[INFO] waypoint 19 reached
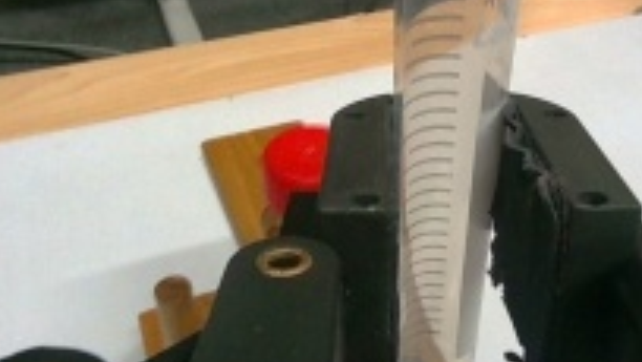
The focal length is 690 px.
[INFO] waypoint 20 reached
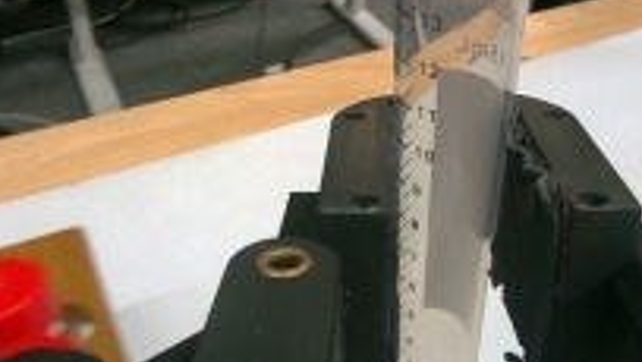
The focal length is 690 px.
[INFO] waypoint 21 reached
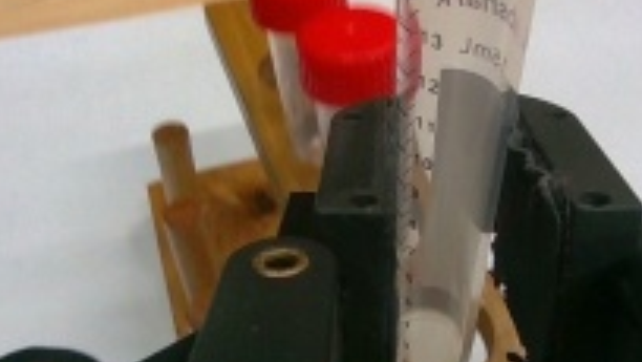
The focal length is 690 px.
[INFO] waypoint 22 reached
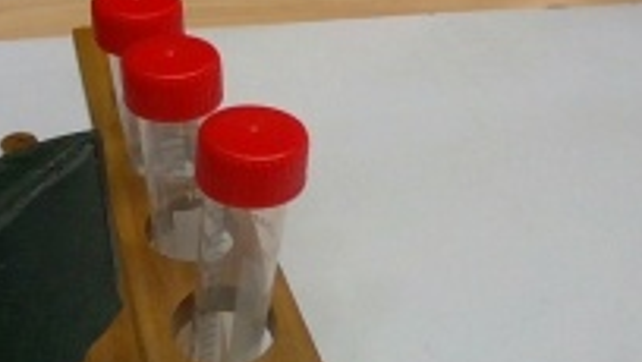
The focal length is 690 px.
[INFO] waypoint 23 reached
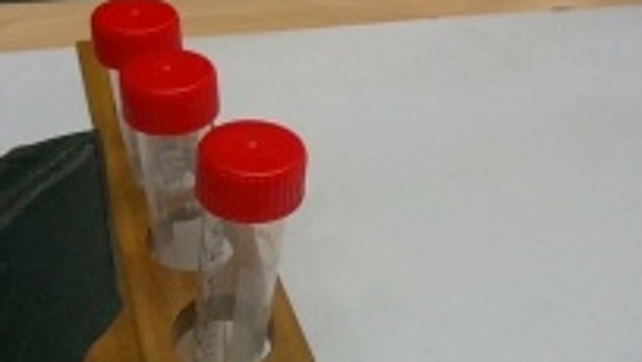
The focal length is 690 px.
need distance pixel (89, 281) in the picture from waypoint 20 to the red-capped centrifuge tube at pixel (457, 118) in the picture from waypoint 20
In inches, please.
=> Approximately 7.0 inches
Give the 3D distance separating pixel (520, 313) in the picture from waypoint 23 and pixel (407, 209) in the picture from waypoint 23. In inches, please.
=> Approximately 2.8 inches
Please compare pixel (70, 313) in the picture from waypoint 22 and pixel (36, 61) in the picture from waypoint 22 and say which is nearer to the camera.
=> Pixel (70, 313) in the picture from waypoint 22
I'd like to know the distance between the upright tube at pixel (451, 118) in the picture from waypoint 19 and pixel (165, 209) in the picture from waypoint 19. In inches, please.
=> Approximately 10.1 inches
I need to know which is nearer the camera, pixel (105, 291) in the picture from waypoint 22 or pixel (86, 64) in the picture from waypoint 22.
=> Pixel (105, 291) in the picture from waypoint 22
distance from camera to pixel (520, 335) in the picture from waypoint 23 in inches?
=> Approximately 10.7 inches
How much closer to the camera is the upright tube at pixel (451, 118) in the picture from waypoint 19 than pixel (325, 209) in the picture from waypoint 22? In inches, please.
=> 9.1 inches
